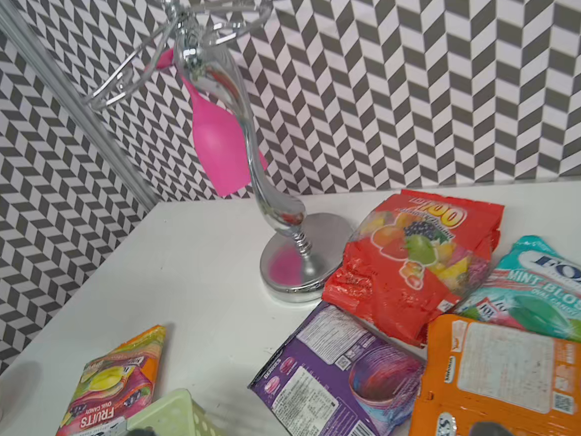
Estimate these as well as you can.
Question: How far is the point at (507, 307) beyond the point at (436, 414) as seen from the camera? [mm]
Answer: 45 mm.

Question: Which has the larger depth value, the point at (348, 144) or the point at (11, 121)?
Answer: The point at (11, 121).

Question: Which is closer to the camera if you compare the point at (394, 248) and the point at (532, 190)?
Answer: The point at (394, 248).

